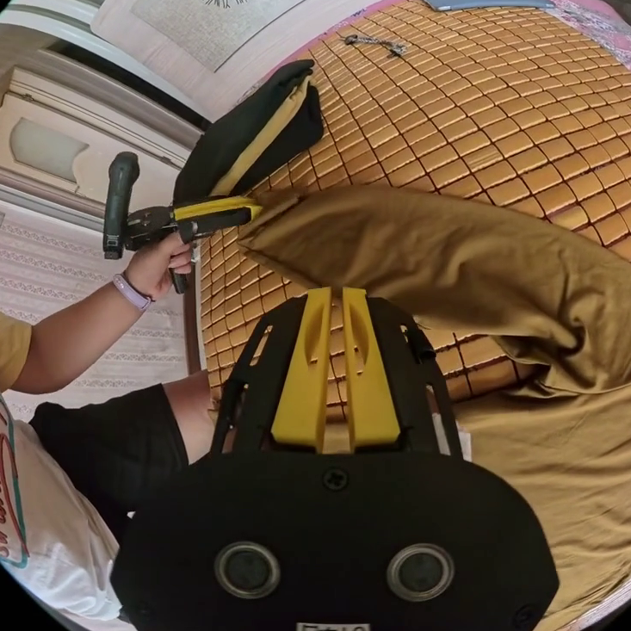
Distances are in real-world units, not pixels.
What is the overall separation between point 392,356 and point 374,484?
0.043 m

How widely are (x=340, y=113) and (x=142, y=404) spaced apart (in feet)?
1.727

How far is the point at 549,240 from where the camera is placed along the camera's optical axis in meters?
0.119

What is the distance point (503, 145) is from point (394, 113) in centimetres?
12.9

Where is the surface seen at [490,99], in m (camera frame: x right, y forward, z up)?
(0.178, 0.141, 0.220)

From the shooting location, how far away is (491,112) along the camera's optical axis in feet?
0.463

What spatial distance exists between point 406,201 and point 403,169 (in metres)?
0.039

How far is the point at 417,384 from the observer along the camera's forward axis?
7.0cm

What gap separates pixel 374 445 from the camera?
6.0 cm

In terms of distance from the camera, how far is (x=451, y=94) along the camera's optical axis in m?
0.165

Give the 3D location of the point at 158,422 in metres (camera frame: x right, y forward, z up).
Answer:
(-0.252, 0.328, -0.174)

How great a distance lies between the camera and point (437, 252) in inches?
6.73

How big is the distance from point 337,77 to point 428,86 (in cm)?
16.5

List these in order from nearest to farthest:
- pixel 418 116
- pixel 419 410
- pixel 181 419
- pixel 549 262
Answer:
pixel 419 410 → pixel 549 262 → pixel 418 116 → pixel 181 419

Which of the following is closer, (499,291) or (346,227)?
(499,291)

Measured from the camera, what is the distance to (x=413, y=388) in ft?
0.228

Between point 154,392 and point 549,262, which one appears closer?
point 549,262

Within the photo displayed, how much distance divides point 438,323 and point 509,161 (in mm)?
158

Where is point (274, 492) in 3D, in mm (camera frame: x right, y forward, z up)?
(-10, 46, -39)

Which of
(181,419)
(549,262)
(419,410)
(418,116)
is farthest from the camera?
(181,419)

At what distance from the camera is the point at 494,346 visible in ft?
0.463

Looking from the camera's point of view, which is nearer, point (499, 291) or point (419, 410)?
point (419, 410)

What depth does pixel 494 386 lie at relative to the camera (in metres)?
0.139
